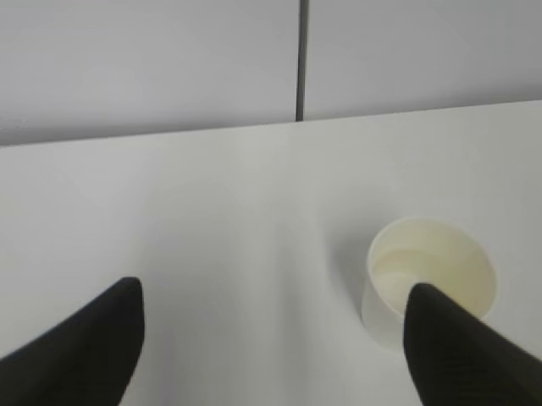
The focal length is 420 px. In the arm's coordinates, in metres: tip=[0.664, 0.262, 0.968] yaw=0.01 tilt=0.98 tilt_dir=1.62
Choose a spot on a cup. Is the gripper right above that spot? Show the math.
Cup: at (428, 274)
Spot straight below the gripper: (289, 403)
Offset right in the image ≈ 0.101 m
Offset up in the image ≈ 0.082 m
Image right, in the arm's axes = (cos(yaw), sin(yaw)) = (cos(0.01), sin(0.01)) = (1.000, 0.010)
Image up, in the arm's axes = (-sin(yaw), cos(yaw)) = (-0.010, 1.000)
Move = offset right × image right + offset up × image up = 0.101 × (1.000, 0.010) + 0.082 × (-0.010, 1.000) = (0.100, 0.083) m
Goal = tip + move = (0.664, 0.262) + (0.100, 0.083) = (0.764, 0.345) m
Length of the move = √(0.100² + 0.083²) = 0.130 m
Lined up (within 0.02 m)? 0.130 ≥ 0.02, so no
